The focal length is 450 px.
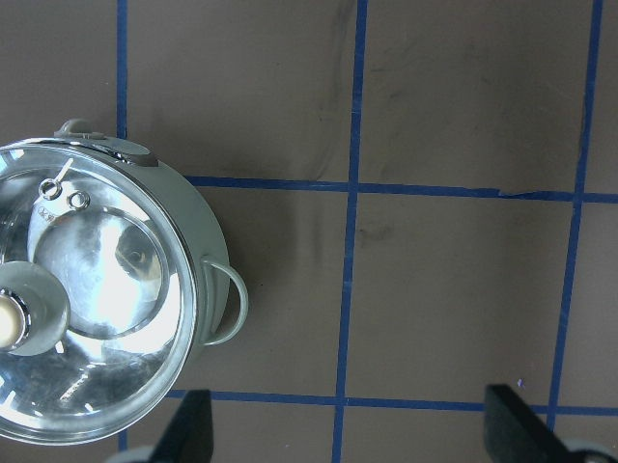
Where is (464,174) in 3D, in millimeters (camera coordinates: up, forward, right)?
(56, 462, 155)

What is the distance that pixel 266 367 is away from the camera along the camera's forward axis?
492mm

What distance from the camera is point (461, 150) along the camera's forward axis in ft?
1.507

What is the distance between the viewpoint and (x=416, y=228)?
0.470 metres

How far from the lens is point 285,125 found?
0.458 m

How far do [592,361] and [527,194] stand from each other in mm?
200

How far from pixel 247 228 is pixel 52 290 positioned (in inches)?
7.86

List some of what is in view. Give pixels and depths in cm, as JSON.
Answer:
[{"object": "lid", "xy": [106, 280], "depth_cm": 42.2}]

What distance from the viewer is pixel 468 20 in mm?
443

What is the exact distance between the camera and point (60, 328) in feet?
1.031

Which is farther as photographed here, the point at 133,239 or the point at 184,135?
the point at 184,135

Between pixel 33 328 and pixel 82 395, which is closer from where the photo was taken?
pixel 33 328

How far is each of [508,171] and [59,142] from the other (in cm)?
41.5

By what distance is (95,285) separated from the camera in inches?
16.60

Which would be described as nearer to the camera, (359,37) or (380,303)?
(359,37)

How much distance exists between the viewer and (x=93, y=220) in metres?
0.413

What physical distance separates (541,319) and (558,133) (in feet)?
0.648

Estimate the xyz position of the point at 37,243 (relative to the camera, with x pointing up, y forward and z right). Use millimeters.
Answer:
(-14, 419, -262)
